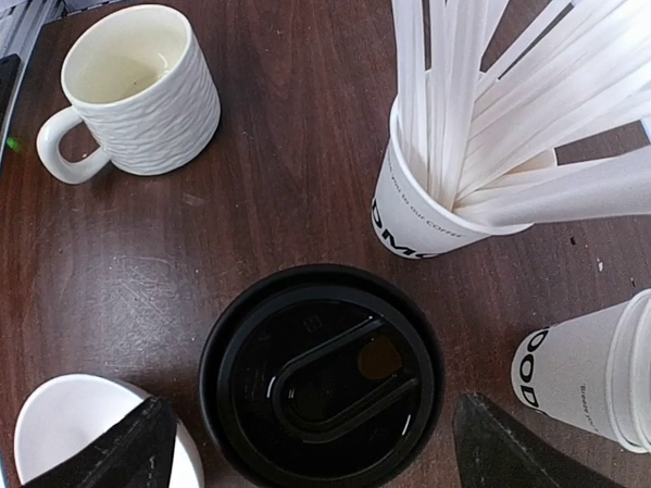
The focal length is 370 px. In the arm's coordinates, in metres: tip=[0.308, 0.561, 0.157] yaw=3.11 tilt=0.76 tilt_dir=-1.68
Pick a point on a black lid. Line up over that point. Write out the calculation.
Black lid: pixel (321, 373)
Spot straight below the gripper: (310, 412)
Error right in the picture ≈ 0.004 m
Error up in the picture ≈ 0.013 m
Picture right, in the arm's axes = (cos(yaw), sin(yaw)) = (cos(3.11), sin(3.11)) = (-1.000, 0.032)
Picture up, in the arm's axes = (-sin(yaw), cos(yaw)) = (-0.032, -1.000)
Move = error right * picture right + error up * picture up = 0.004 * (-1.000, 0.032) + 0.013 * (-0.032, -1.000) = (-0.004, -0.013) m
New position = tip + move = (0.308, 0.561) + (-0.004, -0.013) = (0.304, 0.548) m
Length of the move = sqrt((-0.004)^2 + (-0.013)^2) = 0.014 m
Lined up before the move (within 0.02 m)? 0.014 < 0.02, so yes
